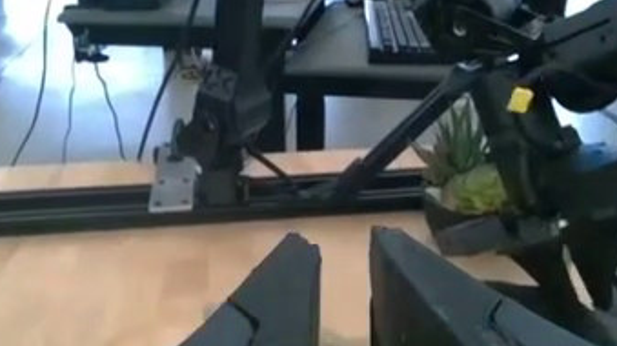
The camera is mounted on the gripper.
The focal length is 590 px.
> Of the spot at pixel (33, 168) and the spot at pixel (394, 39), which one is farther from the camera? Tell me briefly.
The spot at pixel (394, 39) is the farther one.
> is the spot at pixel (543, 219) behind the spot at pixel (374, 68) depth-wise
No.
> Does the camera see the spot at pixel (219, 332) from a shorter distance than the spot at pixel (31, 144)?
Yes.
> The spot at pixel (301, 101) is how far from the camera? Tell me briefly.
The camera is 1.039 m from the spot at pixel (301, 101).
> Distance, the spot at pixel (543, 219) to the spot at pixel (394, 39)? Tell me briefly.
Estimated: 0.666 m.
